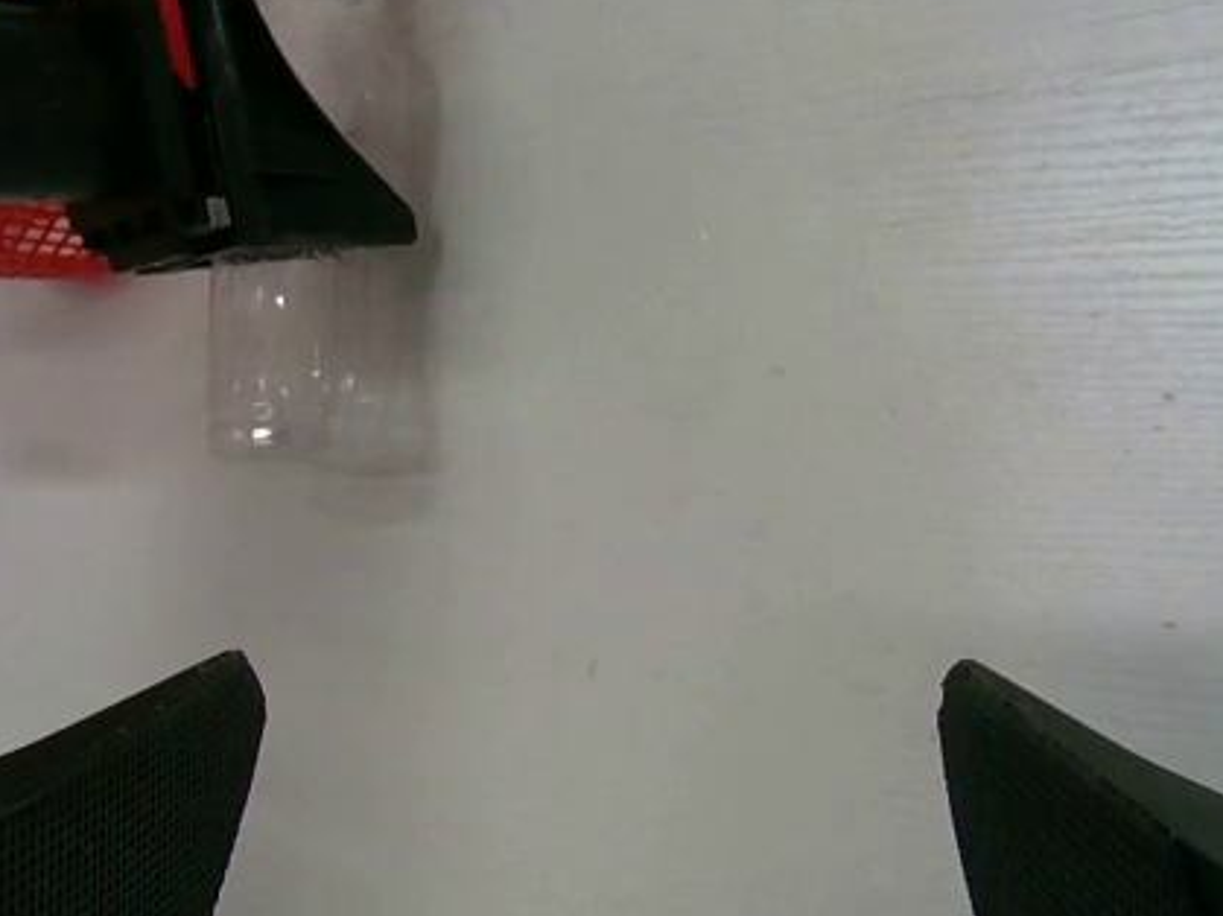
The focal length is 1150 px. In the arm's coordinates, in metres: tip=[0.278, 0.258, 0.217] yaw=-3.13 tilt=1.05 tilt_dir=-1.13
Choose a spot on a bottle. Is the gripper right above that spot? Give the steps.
Bottle: at (316, 366)
Spot straight below the gripper: (1053, 636)
Gap right in the picture ≈ -0.303 m
Gap up in the picture ≈ 0.107 m
Picture right, in the arm's axes = (cos(yaw), sin(yaw)) = (cos(-3.13), sin(-3.13)) = (-1.000, -0.012)
Picture up, in the arm's axes = (-sin(yaw), cos(yaw)) = (0.012, -1.000)
Move = gap right × picture right + gap up × picture up = -0.303 × (-1.000, -0.012) + 0.107 × (0.012, -1.000) = (0.304, -0.103) m
Target = tip + move = (0.278, 0.258) + (0.304, -0.103) = (0.582, 0.155) m
Length of the move = √(0.304² + (-0.103)²) = 0.321 m
Lined up (within 0.02 m)? 0.321 ≥ 0.02, so no
